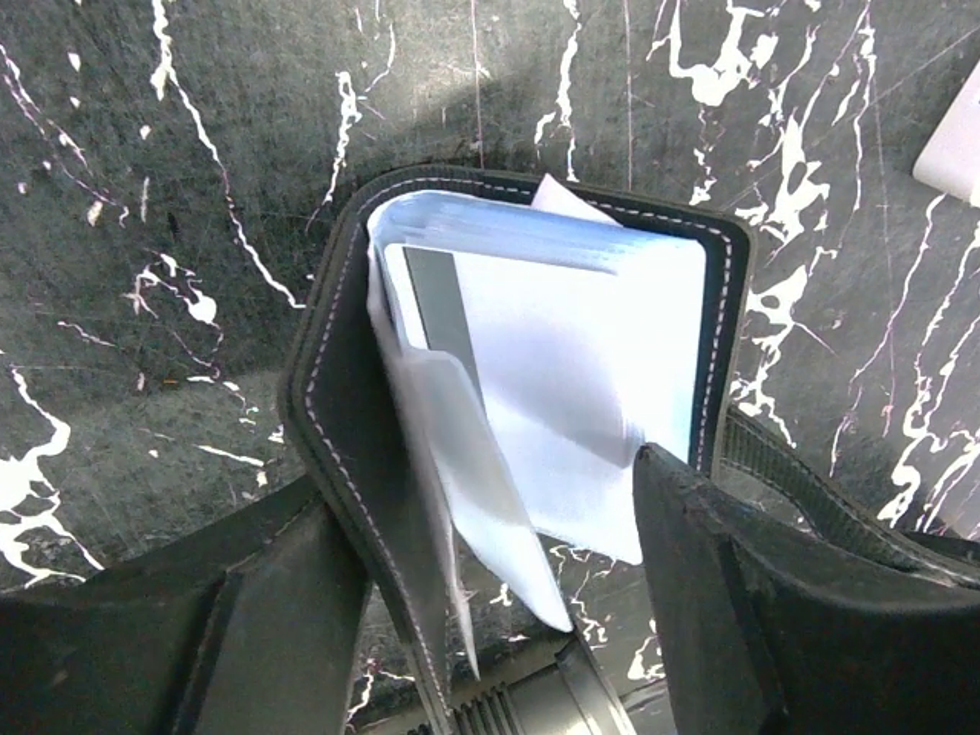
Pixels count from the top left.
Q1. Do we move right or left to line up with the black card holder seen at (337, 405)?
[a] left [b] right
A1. a

